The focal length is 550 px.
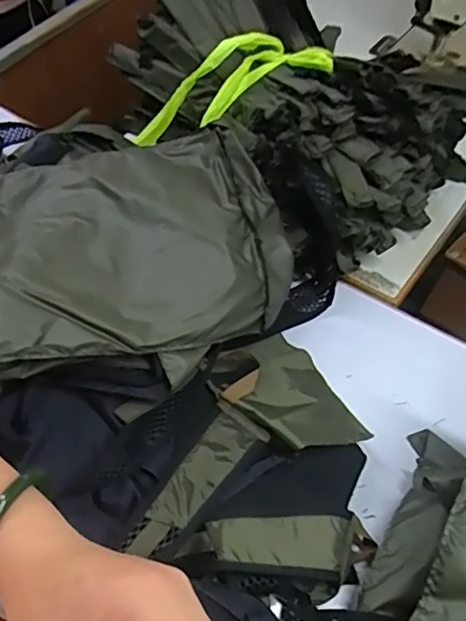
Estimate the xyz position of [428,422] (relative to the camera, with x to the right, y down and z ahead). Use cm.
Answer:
(23.9, 14.1, 70.1)

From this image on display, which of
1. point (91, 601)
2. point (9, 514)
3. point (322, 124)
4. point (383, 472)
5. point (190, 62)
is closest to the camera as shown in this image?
point (91, 601)

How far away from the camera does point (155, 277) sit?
0.61m

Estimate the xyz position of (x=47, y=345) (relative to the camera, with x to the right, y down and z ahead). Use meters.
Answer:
(-0.184, 0.035, 0.532)

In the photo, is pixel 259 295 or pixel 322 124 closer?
pixel 259 295

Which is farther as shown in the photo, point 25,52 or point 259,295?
point 25,52

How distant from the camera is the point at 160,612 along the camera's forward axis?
0.631 ft

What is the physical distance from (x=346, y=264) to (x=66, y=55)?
903mm

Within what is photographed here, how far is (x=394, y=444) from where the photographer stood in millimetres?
679

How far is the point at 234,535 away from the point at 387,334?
14.52 inches

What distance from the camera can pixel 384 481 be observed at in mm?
648

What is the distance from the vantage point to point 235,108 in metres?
0.83

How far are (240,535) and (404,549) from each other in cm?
16.7

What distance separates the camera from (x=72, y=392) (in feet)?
1.90

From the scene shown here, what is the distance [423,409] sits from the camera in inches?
27.94

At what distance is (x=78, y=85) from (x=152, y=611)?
1389 millimetres

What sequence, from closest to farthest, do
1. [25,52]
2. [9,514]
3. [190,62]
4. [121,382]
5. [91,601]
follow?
1. [91,601]
2. [9,514]
3. [121,382]
4. [190,62]
5. [25,52]

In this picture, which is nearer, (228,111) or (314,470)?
(314,470)

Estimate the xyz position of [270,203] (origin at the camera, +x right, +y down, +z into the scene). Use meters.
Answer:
(0.043, -0.127, 0.724)

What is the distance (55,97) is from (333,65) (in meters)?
0.78

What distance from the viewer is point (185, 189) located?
0.68 m

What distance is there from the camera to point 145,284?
1.994ft

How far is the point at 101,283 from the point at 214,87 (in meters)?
0.42
